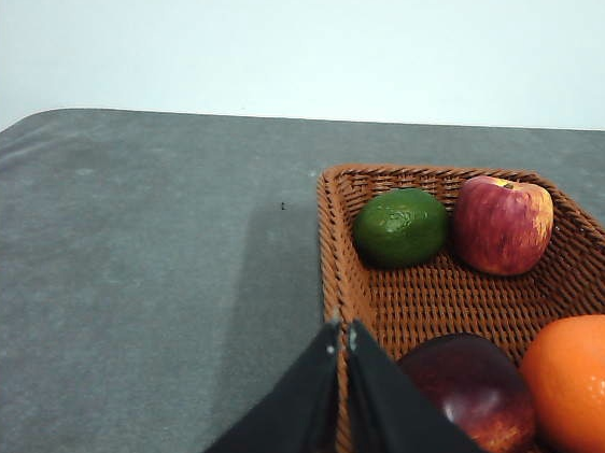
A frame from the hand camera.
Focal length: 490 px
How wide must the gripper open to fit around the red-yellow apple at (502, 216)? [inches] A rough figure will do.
roughly 3 inches

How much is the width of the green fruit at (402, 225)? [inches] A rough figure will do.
roughly 3 inches

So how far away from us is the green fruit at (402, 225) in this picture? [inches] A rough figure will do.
roughly 13 inches

